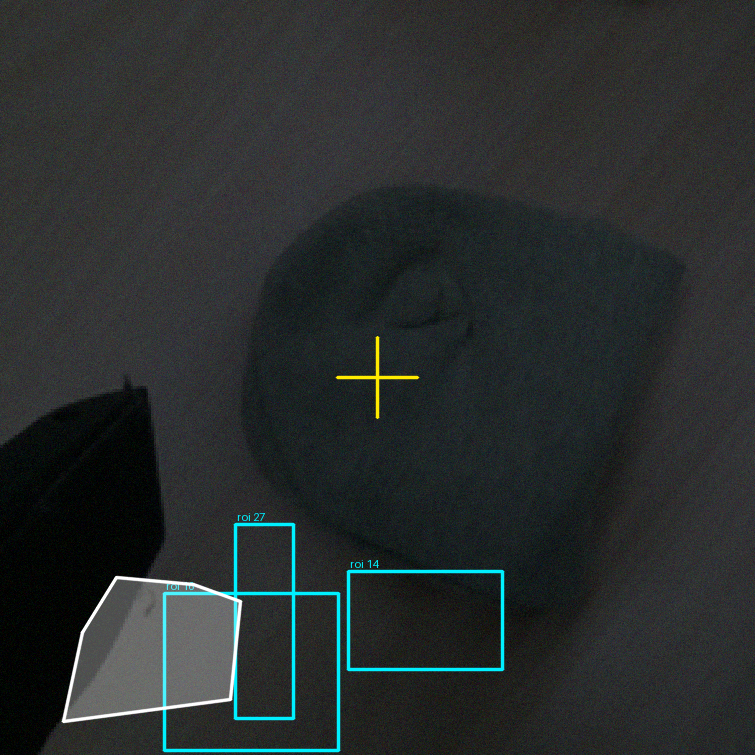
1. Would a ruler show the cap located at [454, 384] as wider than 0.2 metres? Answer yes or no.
No.
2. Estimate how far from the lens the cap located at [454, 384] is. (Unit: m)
In camera coordinates, the cap located at [454, 384] has a depth of 0.143 metres.
